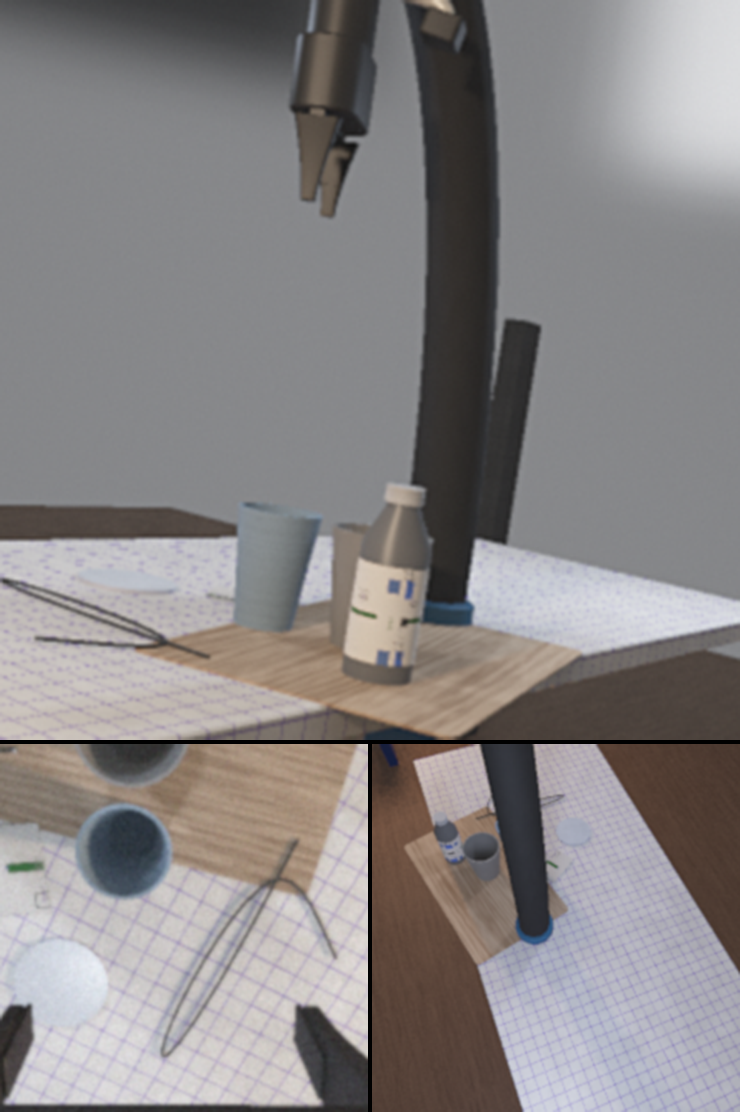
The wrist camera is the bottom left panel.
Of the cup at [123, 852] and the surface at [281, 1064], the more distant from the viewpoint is the surface at [281, 1064].
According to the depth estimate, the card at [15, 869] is 20.2 inches from the camera.
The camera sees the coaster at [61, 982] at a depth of 21.6 inches.
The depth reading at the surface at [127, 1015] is 22.3 inches.
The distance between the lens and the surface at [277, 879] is 20.4 inches.
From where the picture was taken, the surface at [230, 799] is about 19.6 inches away.
